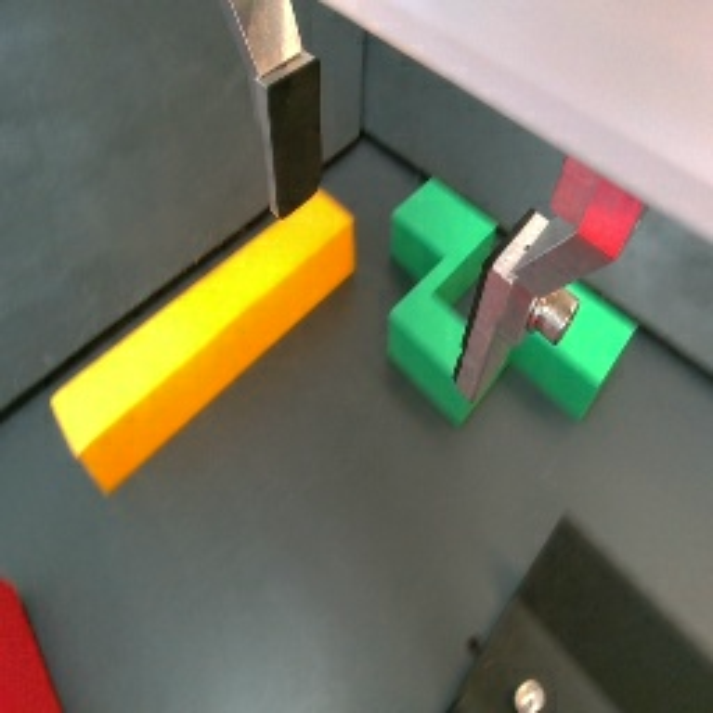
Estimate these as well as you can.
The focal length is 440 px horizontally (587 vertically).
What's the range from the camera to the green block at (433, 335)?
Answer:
Roughly 26.1 cm from the viewpoint.
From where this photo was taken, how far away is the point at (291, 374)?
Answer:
Maybe 28.8 cm.
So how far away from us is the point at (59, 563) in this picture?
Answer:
Close to 23.3 cm.
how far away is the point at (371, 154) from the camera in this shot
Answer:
About 40.5 cm.
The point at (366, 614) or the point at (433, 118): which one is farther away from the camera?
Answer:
The point at (433, 118) lies farther out.
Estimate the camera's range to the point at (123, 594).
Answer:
The camera is 22.5 cm from the point at (123, 594).
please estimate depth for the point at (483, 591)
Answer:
22.1 cm.
